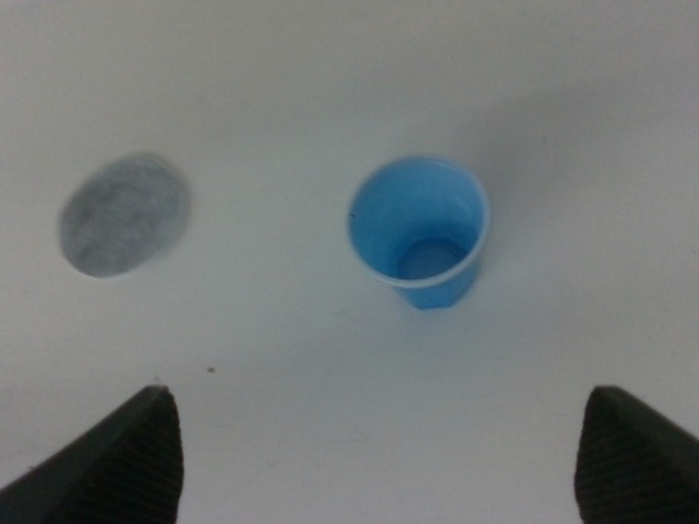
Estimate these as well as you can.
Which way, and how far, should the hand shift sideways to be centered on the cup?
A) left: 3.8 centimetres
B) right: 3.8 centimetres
B) right: 3.8 centimetres
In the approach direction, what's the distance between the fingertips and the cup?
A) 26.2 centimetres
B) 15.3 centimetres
A) 26.2 centimetres
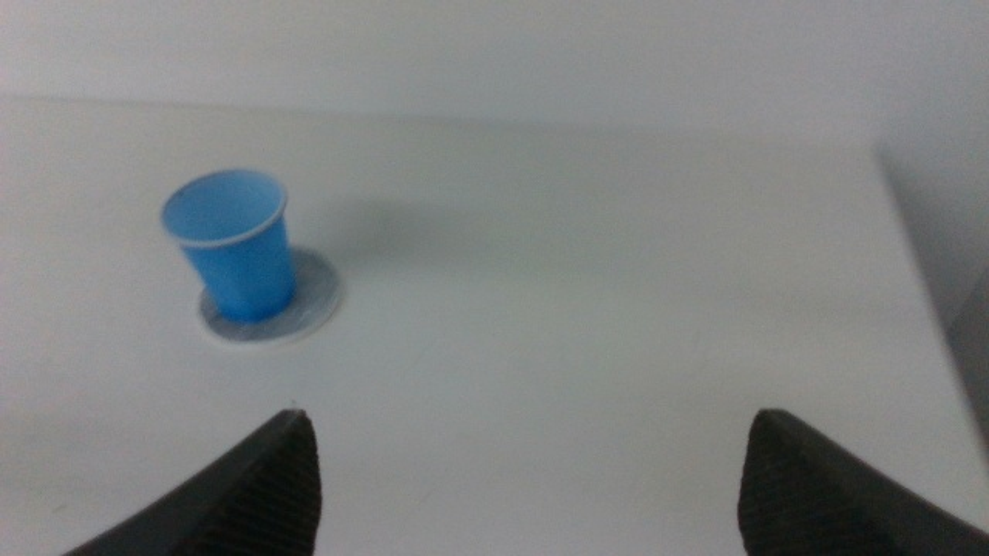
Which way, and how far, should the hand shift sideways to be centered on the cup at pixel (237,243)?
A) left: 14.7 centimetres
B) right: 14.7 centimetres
A) left: 14.7 centimetres
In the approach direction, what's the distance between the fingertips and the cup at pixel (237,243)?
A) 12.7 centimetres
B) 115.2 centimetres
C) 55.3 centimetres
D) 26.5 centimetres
D) 26.5 centimetres
